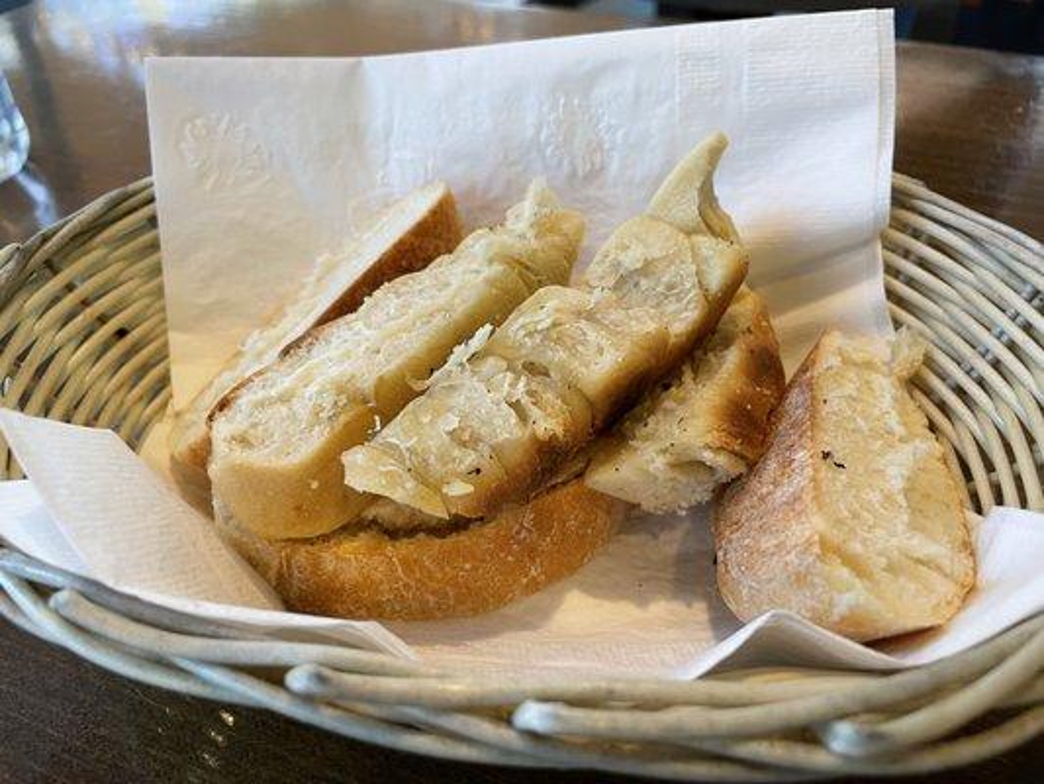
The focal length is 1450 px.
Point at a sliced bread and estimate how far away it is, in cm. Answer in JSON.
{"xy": [849, 504], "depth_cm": 28.6}
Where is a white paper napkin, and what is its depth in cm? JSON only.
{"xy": [512, 130], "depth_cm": 36.4}
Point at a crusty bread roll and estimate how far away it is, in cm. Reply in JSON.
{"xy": [431, 559], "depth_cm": 29.4}
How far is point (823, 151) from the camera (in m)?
0.35
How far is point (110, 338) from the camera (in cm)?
34.6
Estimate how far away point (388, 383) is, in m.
0.30
